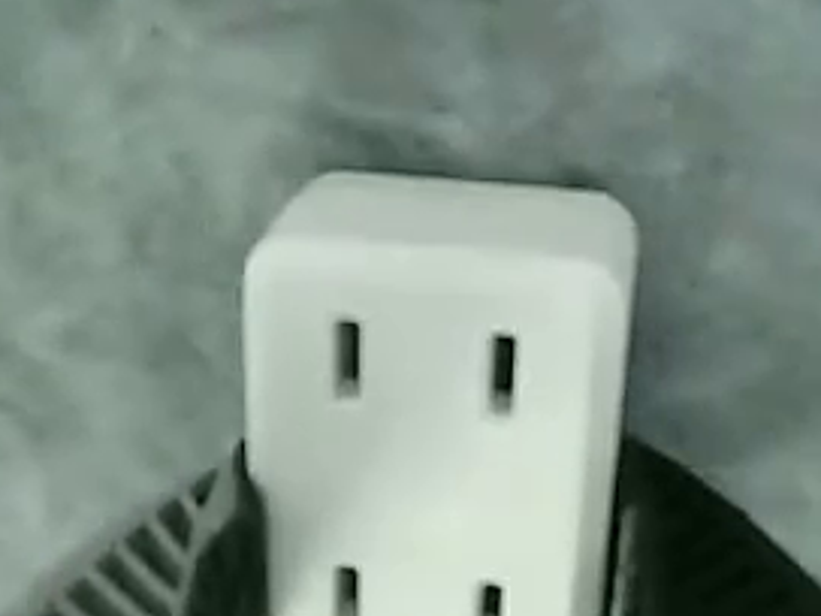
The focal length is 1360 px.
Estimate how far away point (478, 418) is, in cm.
10.6
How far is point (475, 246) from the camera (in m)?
0.103
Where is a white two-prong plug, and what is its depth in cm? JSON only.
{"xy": [439, 321], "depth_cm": 10.4}
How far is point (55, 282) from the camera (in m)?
0.132
